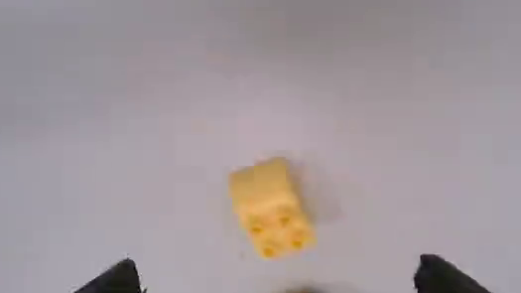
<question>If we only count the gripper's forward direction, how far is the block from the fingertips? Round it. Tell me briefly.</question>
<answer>Around 9 centimeters forward.</answer>
